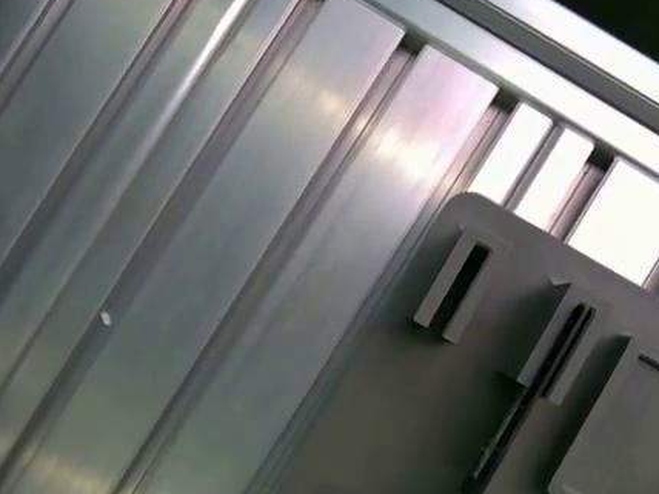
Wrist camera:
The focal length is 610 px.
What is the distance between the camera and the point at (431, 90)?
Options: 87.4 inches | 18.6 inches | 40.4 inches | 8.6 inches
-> 8.6 inches
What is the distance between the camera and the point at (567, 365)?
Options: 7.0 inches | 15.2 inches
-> 7.0 inches
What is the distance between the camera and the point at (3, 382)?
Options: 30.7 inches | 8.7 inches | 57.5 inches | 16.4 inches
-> 8.7 inches
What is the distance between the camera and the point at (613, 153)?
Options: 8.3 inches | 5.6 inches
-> 8.3 inches
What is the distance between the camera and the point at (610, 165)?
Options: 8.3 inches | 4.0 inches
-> 8.3 inches
